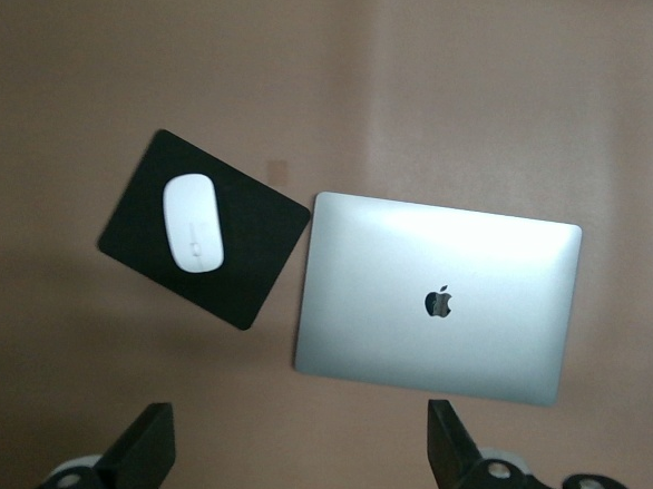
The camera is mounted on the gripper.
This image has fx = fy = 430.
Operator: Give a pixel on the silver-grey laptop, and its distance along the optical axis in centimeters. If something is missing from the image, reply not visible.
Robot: (x=438, y=297), 49 centimeters
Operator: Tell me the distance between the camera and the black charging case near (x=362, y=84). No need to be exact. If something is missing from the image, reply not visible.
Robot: not visible
